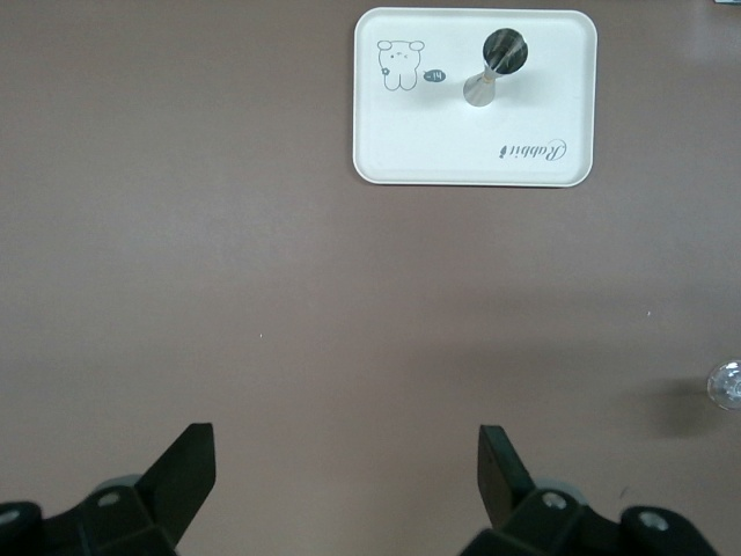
* **wrist-cam end effector alignment to the jigger:** right 0.14 metres, up 0.28 metres
